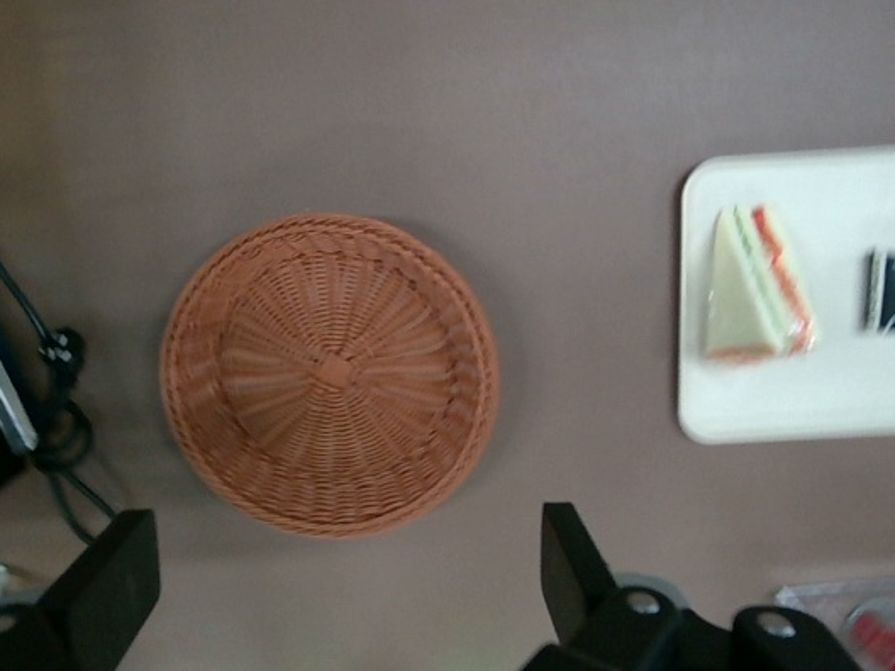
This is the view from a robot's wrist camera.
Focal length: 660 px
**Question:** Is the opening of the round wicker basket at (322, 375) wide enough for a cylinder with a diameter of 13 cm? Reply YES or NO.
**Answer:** YES

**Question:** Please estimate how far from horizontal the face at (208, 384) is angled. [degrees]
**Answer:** Approximately 55 deg

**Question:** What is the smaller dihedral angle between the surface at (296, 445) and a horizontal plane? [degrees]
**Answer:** Approximately 2 deg

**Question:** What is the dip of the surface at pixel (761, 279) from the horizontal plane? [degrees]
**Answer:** Approximately 52 deg

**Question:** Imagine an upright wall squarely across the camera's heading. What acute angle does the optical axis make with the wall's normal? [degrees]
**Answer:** Approximately 75 deg

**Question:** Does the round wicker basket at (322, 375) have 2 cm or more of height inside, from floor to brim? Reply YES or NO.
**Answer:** YES

